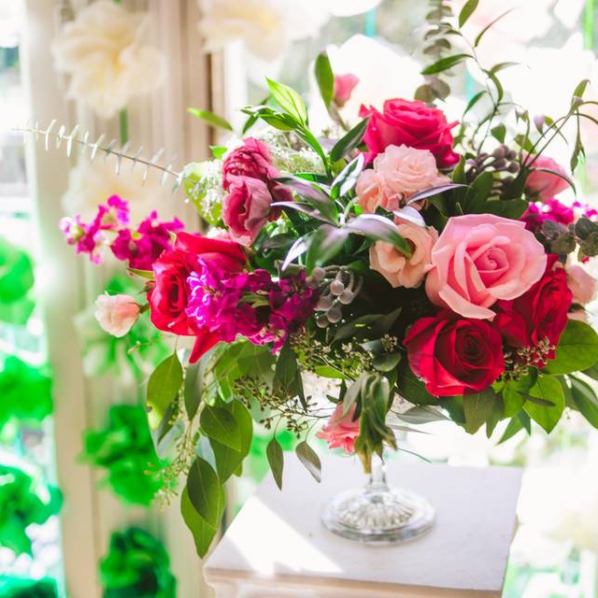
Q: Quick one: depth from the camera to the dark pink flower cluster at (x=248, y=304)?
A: 1.176m.
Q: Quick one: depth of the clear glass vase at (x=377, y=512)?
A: 1.416m.
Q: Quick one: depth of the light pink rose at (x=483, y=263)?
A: 1.152m.
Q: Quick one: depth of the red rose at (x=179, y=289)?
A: 1.175m.
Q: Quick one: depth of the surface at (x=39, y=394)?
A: 1.675m.
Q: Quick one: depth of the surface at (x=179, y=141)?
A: 1.664m.
